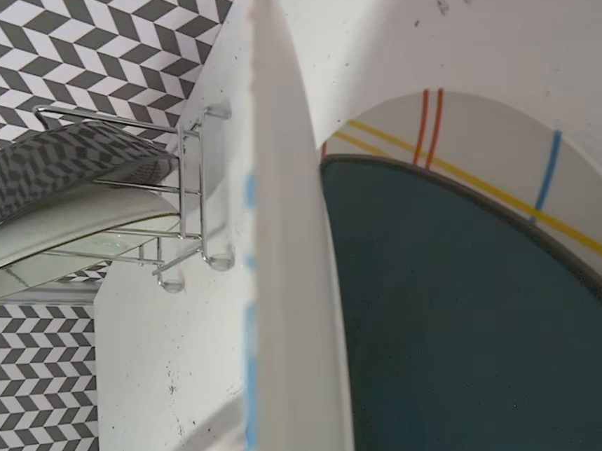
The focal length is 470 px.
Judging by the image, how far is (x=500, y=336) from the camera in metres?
0.169

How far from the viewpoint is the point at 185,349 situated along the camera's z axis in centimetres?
41.5

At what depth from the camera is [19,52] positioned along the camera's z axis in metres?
0.438

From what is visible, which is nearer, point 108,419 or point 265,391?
point 265,391

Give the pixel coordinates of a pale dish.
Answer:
(49, 258)

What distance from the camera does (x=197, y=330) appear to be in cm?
39.4

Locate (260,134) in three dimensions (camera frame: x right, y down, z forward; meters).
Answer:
(-0.006, -0.012, 0.070)

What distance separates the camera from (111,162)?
12.30 inches

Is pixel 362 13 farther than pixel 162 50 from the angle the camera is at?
No

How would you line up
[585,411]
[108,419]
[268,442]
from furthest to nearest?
1. [108,419]
2. [585,411]
3. [268,442]

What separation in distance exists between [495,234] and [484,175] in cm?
2.4

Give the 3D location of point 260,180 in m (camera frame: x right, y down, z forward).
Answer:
(-0.006, -0.006, 0.067)

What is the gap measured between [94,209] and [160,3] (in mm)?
205

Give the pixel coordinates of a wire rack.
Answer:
[191,188]

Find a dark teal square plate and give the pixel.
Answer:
[494, 407]

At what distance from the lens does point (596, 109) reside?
0.525ft

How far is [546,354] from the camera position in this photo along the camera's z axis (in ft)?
0.512

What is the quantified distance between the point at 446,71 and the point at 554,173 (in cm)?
6.7

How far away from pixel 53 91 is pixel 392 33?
0.384 meters

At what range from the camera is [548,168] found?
0.169 m
